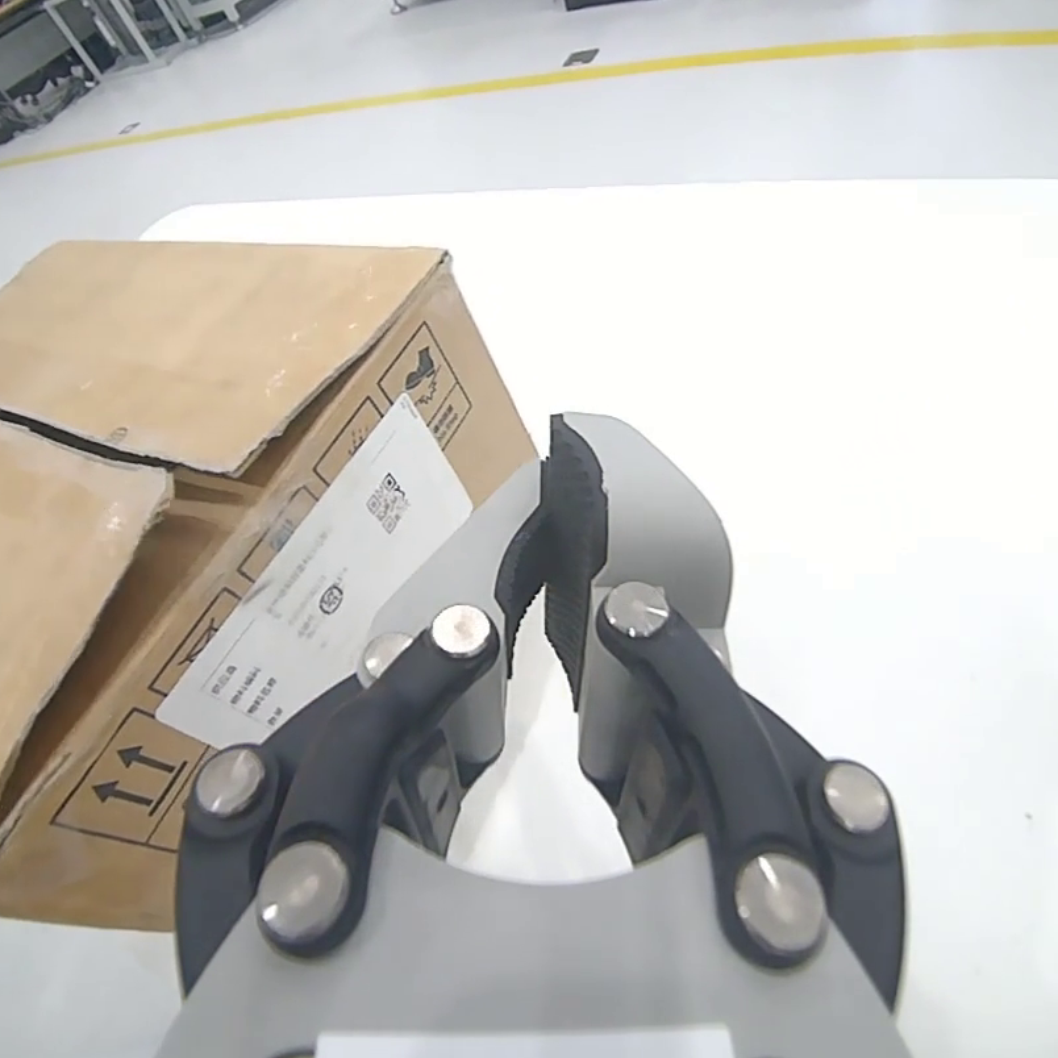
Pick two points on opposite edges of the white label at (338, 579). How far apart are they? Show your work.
True span ≈ 12.9 cm
Opposite edges: (210, 745), (440, 450)
Span in the image = √((440 − 210)² + (745 − 450)²) = 374 px
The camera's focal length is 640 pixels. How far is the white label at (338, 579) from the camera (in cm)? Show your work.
Distance = focal length × true span / span in the image = 640 × 12.9 / 374 = 22.1 cm
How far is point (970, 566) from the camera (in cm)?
27.6
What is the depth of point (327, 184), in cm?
217.2
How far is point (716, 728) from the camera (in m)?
0.072
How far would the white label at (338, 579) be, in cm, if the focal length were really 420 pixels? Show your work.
Distance = focal length × true span / span in the image = 420 × 12.9 / 374 = 14.5 cm
